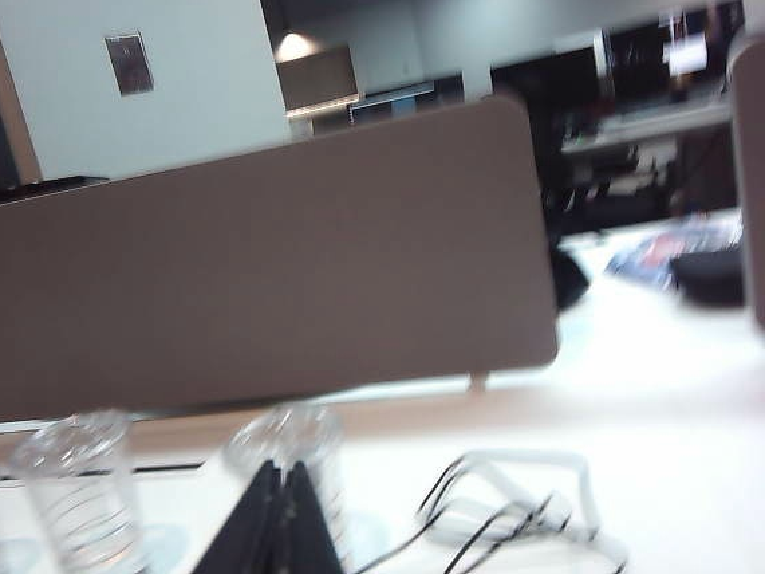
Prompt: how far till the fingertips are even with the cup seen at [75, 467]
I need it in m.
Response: About 0.241m, forward only.

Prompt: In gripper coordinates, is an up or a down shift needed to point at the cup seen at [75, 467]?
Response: Go down.

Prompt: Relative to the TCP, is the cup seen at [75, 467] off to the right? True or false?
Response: False

